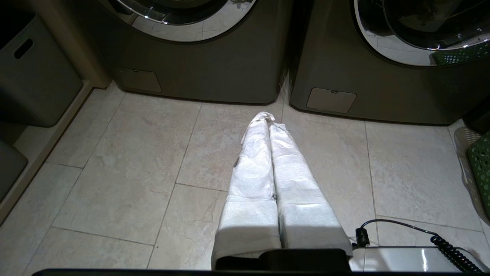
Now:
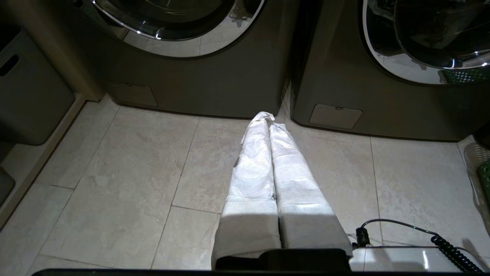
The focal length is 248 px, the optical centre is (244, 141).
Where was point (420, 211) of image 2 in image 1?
[411, 188]
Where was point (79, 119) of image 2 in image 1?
[86, 104]
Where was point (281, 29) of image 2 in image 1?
[279, 13]
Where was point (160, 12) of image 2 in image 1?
out of view
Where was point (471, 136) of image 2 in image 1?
[460, 120]
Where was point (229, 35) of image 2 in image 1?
[231, 19]
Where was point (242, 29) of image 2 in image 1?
[242, 13]
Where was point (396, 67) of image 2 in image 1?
[387, 50]
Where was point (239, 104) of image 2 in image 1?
[240, 89]
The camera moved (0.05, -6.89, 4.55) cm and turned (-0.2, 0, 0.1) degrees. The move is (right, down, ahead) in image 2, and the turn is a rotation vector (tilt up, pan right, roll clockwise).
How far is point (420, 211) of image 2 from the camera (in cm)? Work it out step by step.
Same point in image 1: (411, 188)
Lens distortion: small
With the camera's turn undone = (411, 188) rotated by (0.2, 0, -0.1) degrees = (411, 187)
Parallax in y = 187 - 211 = -24 px
Pixels from centre = 187 - 141 = 46 px
Depth = (focal length · move down - pixels from centre · move ahead) / parallax = (248 · (-6.89) - 46 · 4.55) / (-24) = (-1708.72 - 209.3) / (-24) = -1918.02 / (-24) = 79.9 cm
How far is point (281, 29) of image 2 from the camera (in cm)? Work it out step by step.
Same point in image 1: (279, 13)
Lens distortion: small
With the camera's turn undone = (279, 13) rotated by (0.2, 0, -0.1) degrees = (279, 12)
Parallax in y = 12 - 29 = -17 px
Pixels from centre = 12 - 141 = -129 px
Depth = (focal length · move down - pixels from centre · move ahead) / parallax = (248 · (-6.89) - (-129) · 4.55) / (-17) = (-1708.72 - (-586.95)) / (-17) = -1121.77 / (-17) = 66.0 cm
